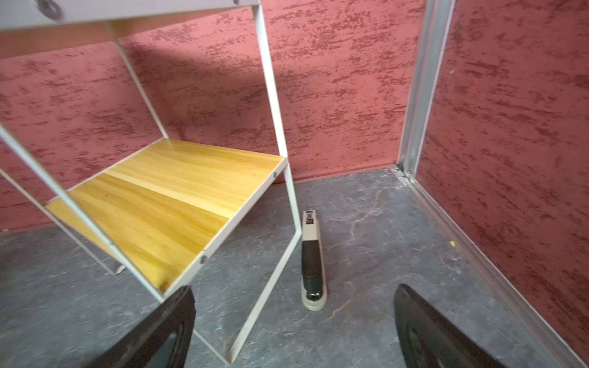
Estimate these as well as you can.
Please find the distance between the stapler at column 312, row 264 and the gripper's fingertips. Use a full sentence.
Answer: The straight-line distance between the gripper tips and the stapler at column 312, row 264 is 191 millimeters.
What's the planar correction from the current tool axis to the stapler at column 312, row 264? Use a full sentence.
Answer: The in-plane displacement from the gripper axis to the stapler at column 312, row 264 amounts to 27 millimeters to the right and 129 millimeters down.
